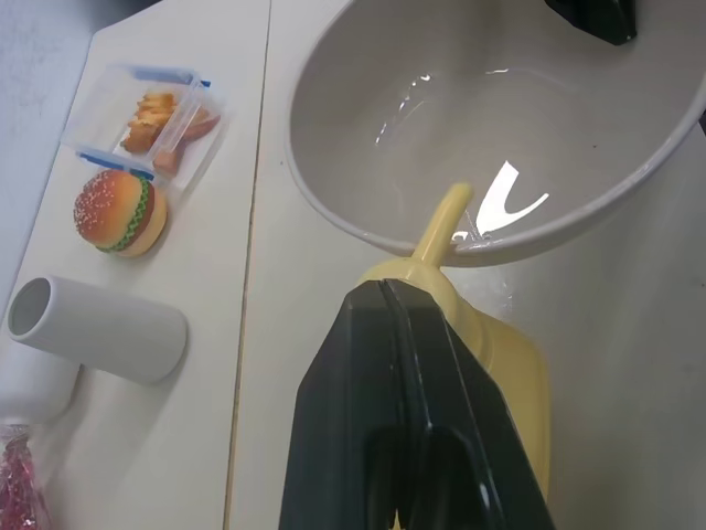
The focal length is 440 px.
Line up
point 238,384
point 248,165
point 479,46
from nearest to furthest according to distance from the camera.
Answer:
point 479,46
point 238,384
point 248,165

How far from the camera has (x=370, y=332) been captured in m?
0.067

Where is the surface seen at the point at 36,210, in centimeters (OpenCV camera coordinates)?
(-46.4, -8.2, 63.3)

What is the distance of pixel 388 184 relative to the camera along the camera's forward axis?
194 mm

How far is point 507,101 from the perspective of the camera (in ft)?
0.639

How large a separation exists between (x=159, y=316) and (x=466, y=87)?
0.980ft

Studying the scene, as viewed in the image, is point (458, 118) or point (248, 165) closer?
point (458, 118)

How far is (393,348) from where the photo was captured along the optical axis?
0.066 meters

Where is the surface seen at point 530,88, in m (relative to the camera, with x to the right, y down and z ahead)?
(0.079, -0.078, 0.191)

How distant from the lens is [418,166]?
0.649ft

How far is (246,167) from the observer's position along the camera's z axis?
1.487ft

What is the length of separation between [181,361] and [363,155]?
0.277 m

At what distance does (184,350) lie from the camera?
1.265ft

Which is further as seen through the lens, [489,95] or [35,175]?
[35,175]

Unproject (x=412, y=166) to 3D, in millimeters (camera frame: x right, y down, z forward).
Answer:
(27, -46, 198)

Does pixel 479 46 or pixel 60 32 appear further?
pixel 60 32

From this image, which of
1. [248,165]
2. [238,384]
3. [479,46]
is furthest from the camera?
[248,165]

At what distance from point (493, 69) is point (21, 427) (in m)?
0.476

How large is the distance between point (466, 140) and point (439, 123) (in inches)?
0.63

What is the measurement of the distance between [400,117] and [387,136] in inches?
0.46

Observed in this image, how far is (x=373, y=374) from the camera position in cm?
6.1

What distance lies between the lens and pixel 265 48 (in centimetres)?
52.6

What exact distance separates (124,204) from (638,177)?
1.428ft
